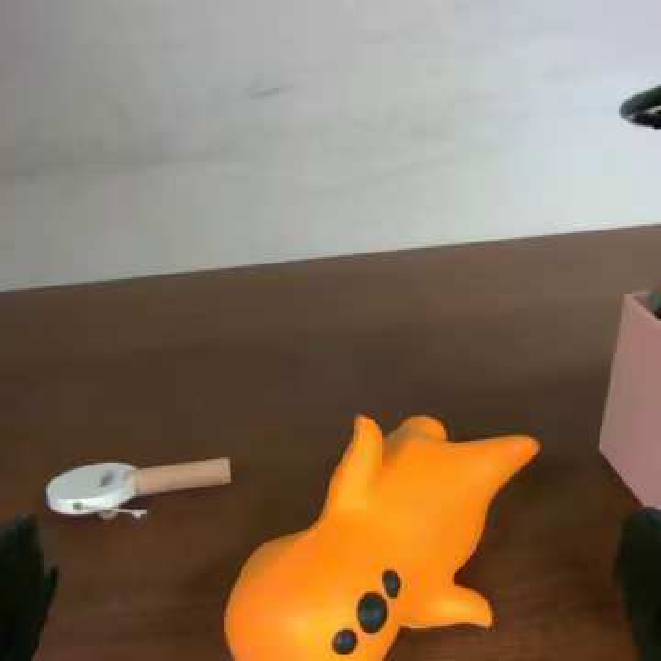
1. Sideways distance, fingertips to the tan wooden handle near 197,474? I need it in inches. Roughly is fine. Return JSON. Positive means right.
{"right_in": -3}
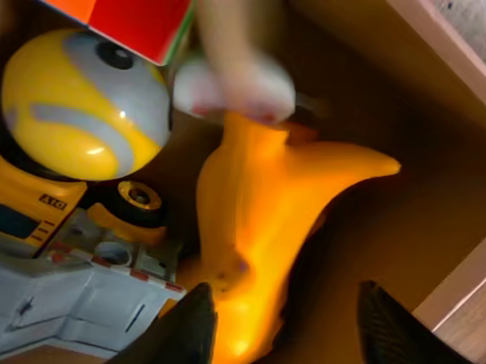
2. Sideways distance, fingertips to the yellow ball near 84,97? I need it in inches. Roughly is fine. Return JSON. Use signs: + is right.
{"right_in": -3}
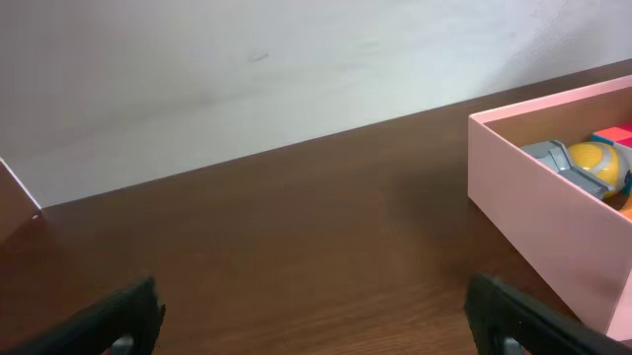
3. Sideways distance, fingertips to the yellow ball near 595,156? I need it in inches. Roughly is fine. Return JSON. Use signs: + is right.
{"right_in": 10}
